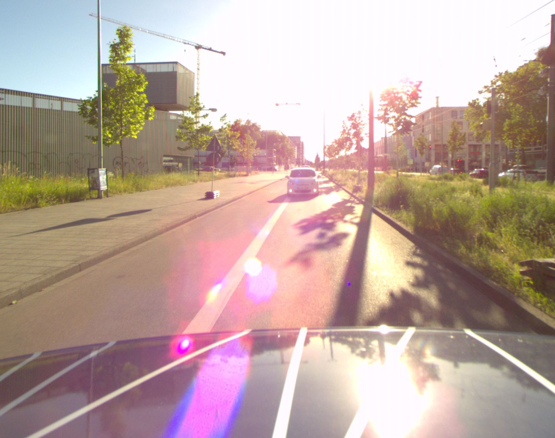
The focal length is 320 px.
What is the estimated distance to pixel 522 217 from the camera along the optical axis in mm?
6494

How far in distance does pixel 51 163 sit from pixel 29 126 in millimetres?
2682

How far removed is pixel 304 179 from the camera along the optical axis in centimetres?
1724

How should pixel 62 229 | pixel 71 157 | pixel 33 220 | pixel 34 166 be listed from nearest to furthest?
pixel 62 229
pixel 33 220
pixel 34 166
pixel 71 157

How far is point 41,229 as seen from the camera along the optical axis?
8.60 meters

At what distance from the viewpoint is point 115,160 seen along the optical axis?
27.4 m

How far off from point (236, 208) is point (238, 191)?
6448 millimetres

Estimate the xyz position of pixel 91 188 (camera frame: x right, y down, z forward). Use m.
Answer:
(-7.60, -1.34, 13.87)

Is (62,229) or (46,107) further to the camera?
(46,107)

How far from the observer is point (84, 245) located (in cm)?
707

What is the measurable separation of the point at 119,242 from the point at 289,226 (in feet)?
13.3

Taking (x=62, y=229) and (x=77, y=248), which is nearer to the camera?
(x=77, y=248)

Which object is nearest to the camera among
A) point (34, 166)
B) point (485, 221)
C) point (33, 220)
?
point (485, 221)

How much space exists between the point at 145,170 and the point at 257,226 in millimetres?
25771

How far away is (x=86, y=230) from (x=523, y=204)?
417 inches

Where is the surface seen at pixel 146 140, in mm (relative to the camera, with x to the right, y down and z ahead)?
(-12488, -7692, 31232)

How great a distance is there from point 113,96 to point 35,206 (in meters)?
8.38

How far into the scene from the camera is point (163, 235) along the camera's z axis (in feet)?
27.0

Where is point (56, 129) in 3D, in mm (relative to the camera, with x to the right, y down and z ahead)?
(-14412, -6041, 21710)

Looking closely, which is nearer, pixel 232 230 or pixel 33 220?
pixel 232 230

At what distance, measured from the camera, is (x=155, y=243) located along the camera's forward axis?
7740 mm

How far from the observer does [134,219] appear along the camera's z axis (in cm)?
1007

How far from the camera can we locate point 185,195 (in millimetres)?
17081
